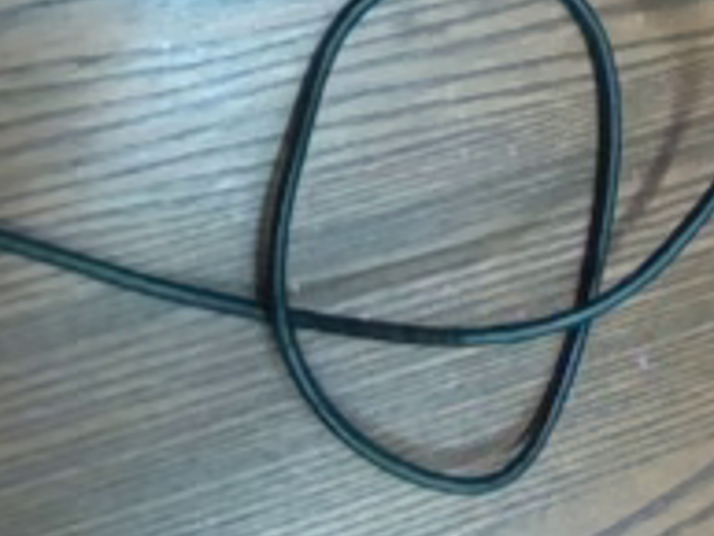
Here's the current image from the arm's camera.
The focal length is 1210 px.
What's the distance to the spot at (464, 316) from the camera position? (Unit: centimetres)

About 31cm.

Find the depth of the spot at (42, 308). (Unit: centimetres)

About 28cm.

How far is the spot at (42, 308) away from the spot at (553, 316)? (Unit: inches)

About 5in.

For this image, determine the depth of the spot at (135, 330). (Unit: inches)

About 11in.

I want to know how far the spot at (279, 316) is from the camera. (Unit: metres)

About 0.29m.

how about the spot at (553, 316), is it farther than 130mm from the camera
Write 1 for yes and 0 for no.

1

